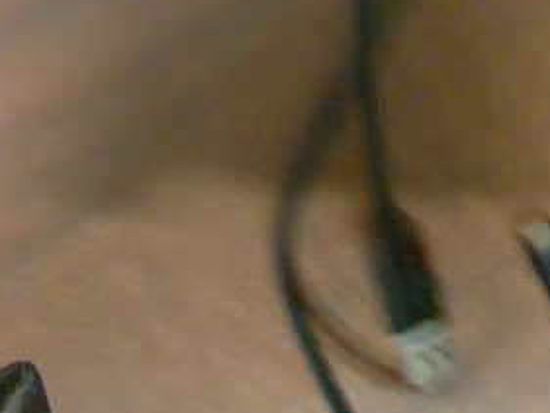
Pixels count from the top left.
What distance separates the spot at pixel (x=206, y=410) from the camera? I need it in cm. 16.1
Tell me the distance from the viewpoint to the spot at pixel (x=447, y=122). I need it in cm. 15.2
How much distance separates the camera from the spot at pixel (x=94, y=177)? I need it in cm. 16.7
